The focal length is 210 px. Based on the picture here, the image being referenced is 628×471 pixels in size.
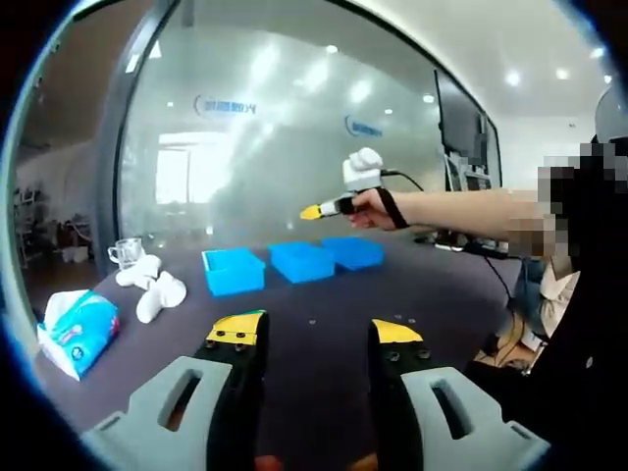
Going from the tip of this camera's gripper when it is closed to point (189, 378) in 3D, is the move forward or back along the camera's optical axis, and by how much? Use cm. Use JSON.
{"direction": "back", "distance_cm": 8.0}

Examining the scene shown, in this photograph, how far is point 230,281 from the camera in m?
0.352

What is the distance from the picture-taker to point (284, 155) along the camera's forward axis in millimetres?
751

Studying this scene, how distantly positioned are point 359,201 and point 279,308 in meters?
0.229

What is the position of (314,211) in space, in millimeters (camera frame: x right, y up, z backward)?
(-11, 28, -406)

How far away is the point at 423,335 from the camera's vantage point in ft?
0.759

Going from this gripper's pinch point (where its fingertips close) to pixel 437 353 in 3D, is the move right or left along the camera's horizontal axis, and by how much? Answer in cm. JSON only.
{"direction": "right", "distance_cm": 14.5}

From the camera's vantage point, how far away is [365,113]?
0.917m

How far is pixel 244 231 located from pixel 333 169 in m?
0.443

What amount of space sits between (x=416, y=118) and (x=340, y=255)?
3.726ft

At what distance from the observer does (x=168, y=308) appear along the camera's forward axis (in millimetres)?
264

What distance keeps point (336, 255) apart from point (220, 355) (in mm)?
501

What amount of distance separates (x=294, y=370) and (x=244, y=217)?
61.0 cm

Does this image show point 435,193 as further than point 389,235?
No

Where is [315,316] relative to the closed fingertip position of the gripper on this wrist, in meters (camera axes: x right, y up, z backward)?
(-0.004, -0.089, -0.175)

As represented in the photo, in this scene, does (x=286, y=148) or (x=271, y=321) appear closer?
(x=271, y=321)

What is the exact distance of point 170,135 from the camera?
52.8cm

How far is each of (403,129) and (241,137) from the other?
91.5cm

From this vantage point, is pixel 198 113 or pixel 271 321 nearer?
pixel 271 321

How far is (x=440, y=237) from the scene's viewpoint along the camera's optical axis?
79.2 cm

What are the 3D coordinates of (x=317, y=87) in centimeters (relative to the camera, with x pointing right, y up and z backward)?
(-1.1, 60.8, -77.2)

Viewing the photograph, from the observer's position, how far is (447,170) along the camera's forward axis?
2.543ft

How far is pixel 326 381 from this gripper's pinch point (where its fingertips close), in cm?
11.5

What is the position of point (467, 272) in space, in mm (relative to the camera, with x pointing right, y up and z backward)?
(393, -123, -442)

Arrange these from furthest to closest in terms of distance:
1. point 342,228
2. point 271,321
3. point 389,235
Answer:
1. point 389,235
2. point 342,228
3. point 271,321

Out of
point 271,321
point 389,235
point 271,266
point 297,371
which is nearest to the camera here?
point 297,371

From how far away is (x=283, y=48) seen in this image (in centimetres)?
65.8
